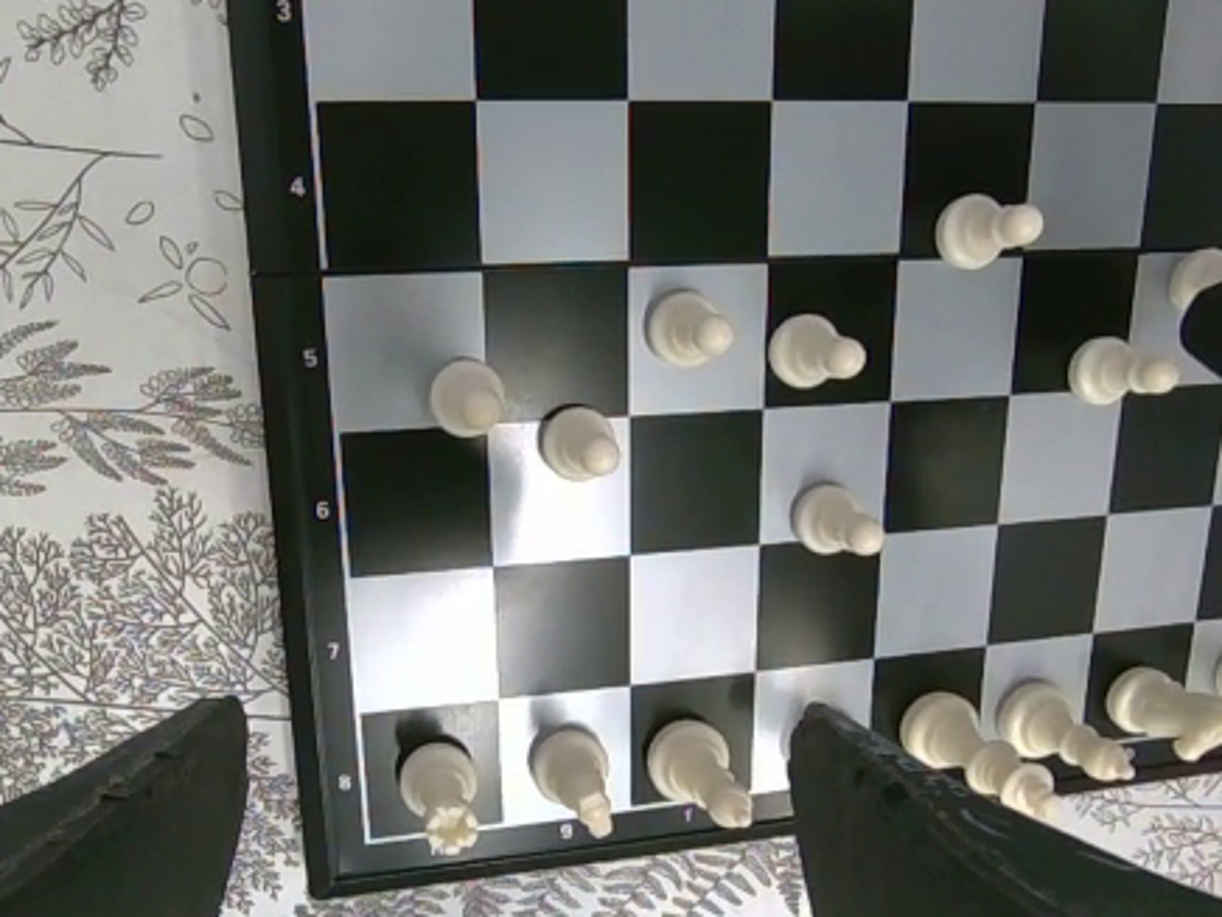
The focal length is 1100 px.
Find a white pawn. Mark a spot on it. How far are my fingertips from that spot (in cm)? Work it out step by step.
Where the fingertips would meet: pixel (511, 727), depth: about 14.9 cm
White pawn: pixel (979, 225), depth: about 23.7 cm
Ahead = object depth - fingertip depth = 23.7 - 14.9 = 8.8 cm
Right of the fingertips: about 10.1 cm
Down from the fingertips: about -9.8 cm
Total distance = sqrt(ahead^2 + right^2 + down^2) = sqrt(8.8^2 + 10.1^2 + (-9.8)^2) = 16.6 cm
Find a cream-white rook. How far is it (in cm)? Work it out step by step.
Position in the image: (685, 755)
Edges: (666, 794), (727, 766)
Size in the image = sqrt((727 - 666)^2 + (794 - 766)^2) = 67 px
True size: about 1.6 cm
Depth = focal length * true size / size in the image = 1100 * 1.6 / 67 = 26.3 cm
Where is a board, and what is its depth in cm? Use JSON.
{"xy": [531, 119], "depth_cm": 22.0}
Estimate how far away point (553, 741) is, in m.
0.255
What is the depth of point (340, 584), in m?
0.238
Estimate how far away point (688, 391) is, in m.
0.242
